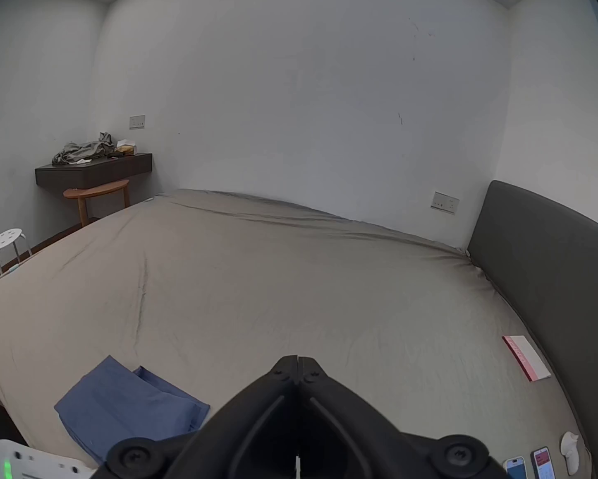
Question: Report the point-to-point distance between pixel (289, 237) and pixel (422, 69).
A) 598 mm B) 851 mm C) 1212 mm D) 420 mm
Answer: C)

Question: Please determine whether pixel (410, 223) is closer to the camera than pixel (445, 297).
A) Yes B) No
Answer: B)

Question: Tell me how far into the scene pixel (422, 69) sits, measured from the camera.
A) 357 mm B) 503 mm C) 999 mm D) 709 mm
Answer: C)

Question: Figure out whether pixel (289, 237) or pixel (373, 185) is nearer the camera.
A) pixel (373, 185) B) pixel (289, 237)
Answer: B)

Question: Tell me the distance from the viewpoint to pixel (455, 361).
A) 468 mm B) 220 mm
Answer: A)

